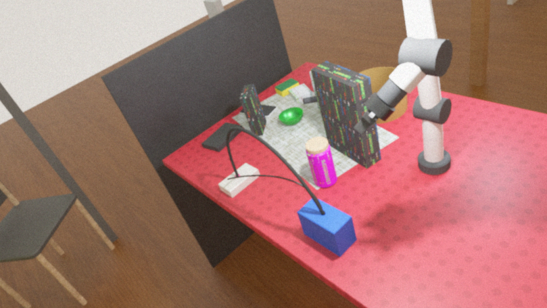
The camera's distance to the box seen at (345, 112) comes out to 116.3 cm.
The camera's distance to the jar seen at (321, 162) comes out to 115.4 cm.
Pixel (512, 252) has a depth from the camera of 89.8 cm.
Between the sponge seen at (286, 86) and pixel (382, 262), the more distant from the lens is the sponge seen at (286, 86).
